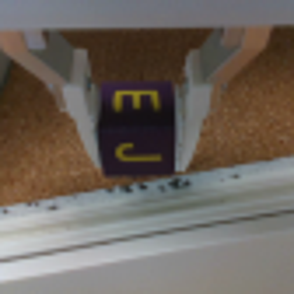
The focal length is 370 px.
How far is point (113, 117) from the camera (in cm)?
17.4
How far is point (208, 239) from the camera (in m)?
0.208
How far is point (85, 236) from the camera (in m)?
0.219
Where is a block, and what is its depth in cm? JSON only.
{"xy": [134, 127], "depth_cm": 17.0}
